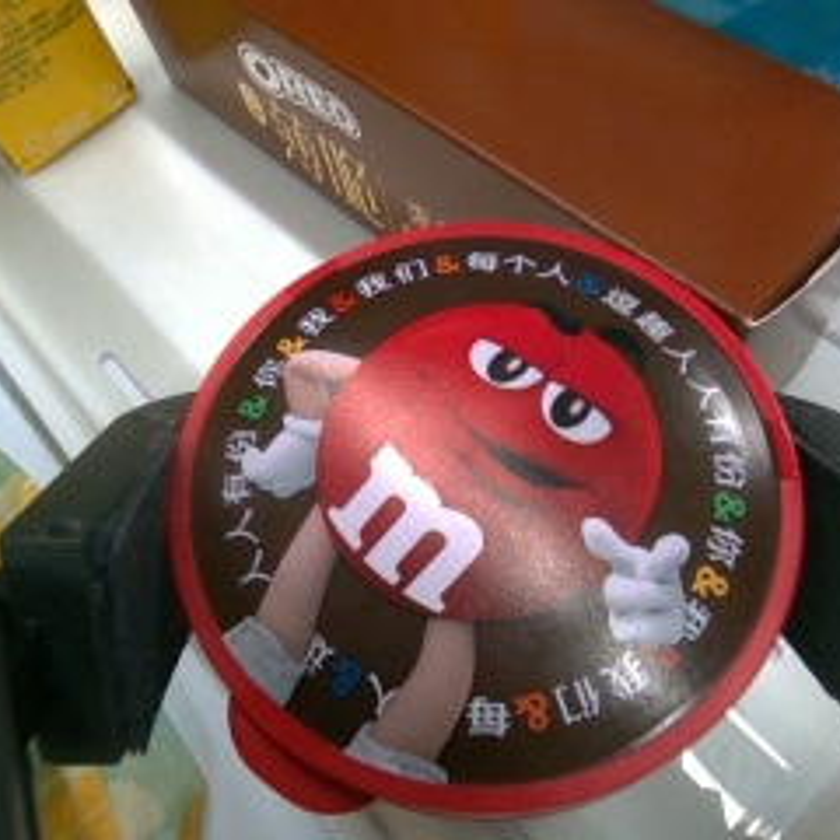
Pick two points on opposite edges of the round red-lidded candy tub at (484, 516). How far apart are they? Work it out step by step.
Physical span ≈ 6.4 cm
Opposite edges: (173, 519), (799, 519)
Apparent span = 799 - 173 = 626 px
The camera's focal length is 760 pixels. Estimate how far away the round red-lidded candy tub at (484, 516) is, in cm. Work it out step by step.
Distance from the camera = focal length · physical span / apparent span = 760 · 6.4 / 626 = 7.8 cm
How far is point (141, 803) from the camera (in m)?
0.128
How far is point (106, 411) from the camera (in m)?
0.176
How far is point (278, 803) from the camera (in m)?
0.136
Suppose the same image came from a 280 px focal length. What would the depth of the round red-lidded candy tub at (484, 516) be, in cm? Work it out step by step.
Distance from the camera = focal length · physical span / apparent span = 280 · 6.4 / 626 = 2.9 cm
